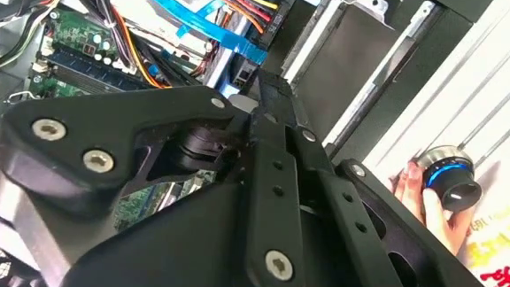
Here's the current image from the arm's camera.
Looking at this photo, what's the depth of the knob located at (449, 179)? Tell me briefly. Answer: The distance between the lens and the knob located at (449, 179) is 39.5 cm.
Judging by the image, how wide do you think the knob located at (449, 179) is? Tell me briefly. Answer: The real width of the knob located at (449, 179) is roughly 6.3 cm.
